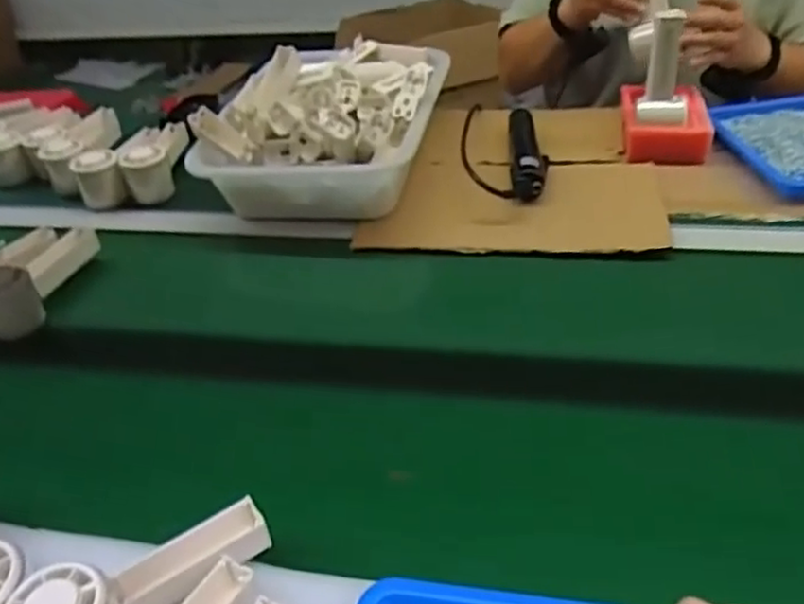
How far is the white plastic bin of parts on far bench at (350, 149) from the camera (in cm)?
88.1
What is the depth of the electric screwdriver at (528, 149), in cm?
86.6
